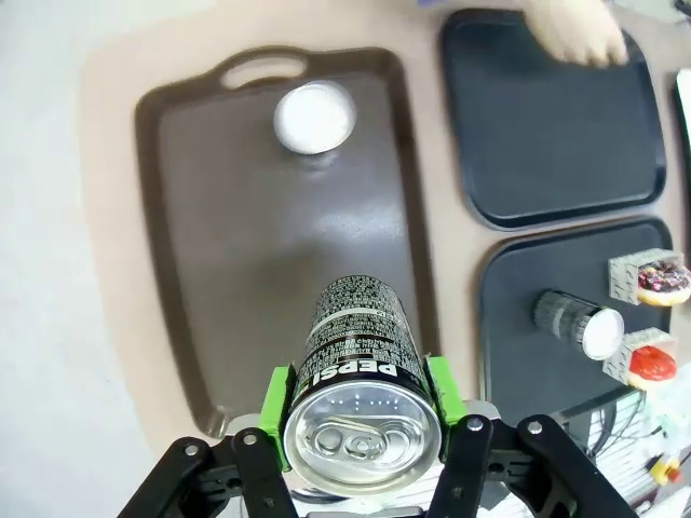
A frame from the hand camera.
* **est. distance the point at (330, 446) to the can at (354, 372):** 0.02 metres
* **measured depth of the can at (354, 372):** 0.11 metres
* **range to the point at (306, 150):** 0.27 metres
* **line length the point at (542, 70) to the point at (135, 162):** 0.47 metres
